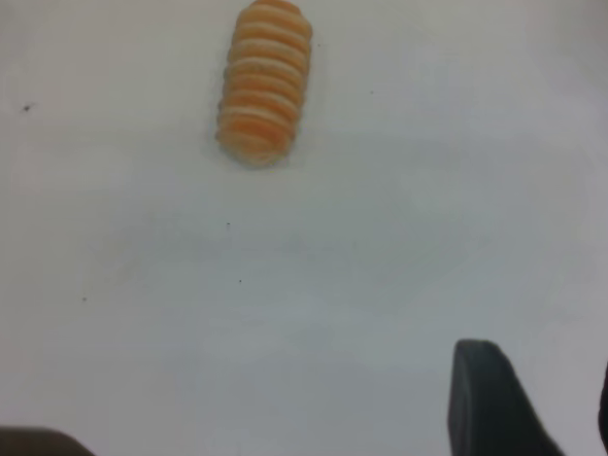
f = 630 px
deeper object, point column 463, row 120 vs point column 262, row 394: point column 463, row 120
